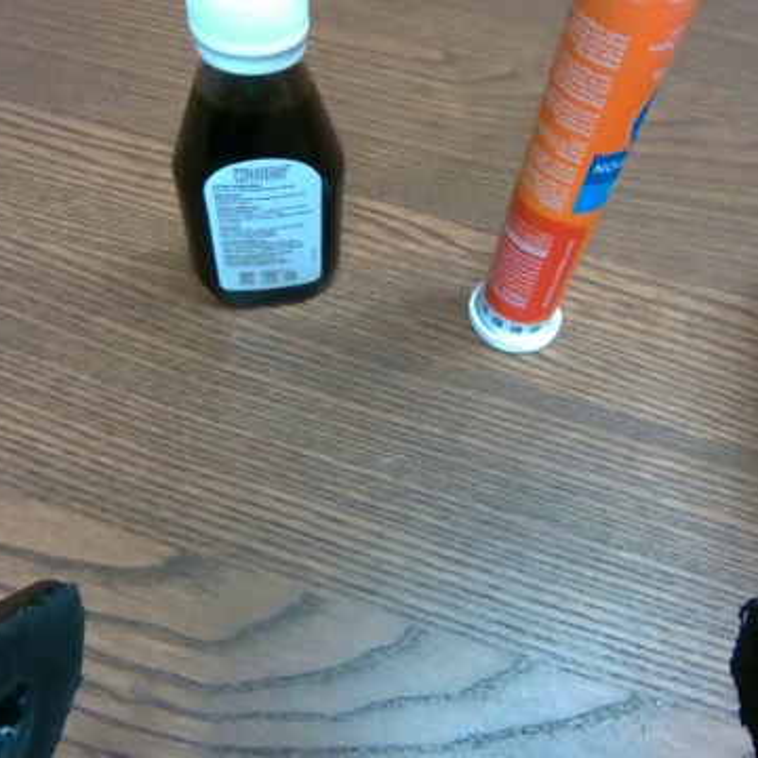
What 3D move, in the hand's own frame, puts the fingertips on the orange tube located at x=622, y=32?
(a) left 5 centimetres, down 8 centimetres and forward 10 centimetres (b) left 5 centimetres, up 8 centimetres and forward 10 centimetres (c) right 5 centimetres, down 8 centimetres and forward 10 centimetres (d) right 5 centimetres, up 8 centimetres and forward 10 centimetres
d
What 3D move, in the hand's own frame, puts the fingertips on the white cap located at x=251, y=32?
(a) right 4 centimetres, up 8 centimetres and forward 12 centimetres (b) right 4 centimetres, down 8 centimetres and forward 12 centimetres (c) left 4 centimetres, down 8 centimetres and forward 12 centimetres (d) left 4 centimetres, up 8 centimetres and forward 12 centimetres
d
